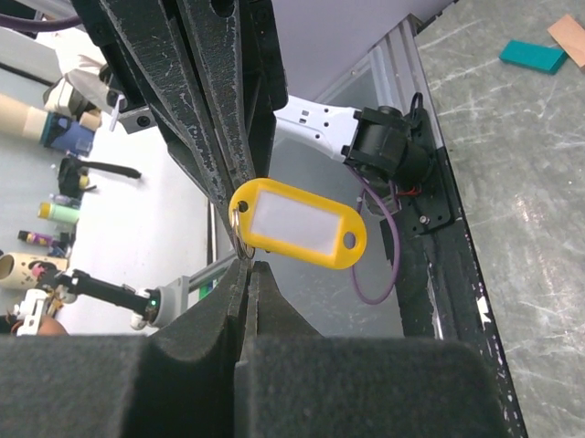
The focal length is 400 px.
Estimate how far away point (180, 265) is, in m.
2.646
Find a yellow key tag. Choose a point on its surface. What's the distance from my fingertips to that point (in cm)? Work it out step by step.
Where the fingertips would meet: pixel (251, 267), depth ≈ 14.9 cm
Yellow key tag: pixel (295, 224), depth ≈ 12.7 cm
Forward = object depth − fingertip depth = 12.7 − 14.9 = -2.2 cm
Right of the fingertips ≈ 1.5 cm
Down from the fingertips ≈ -1.6 cm
Total distance = √(forward² + right² + down²) = √((-2.2)² + 1.5² + (-1.6)²) = 3.1 cm
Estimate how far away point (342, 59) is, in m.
0.774
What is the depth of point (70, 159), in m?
2.555
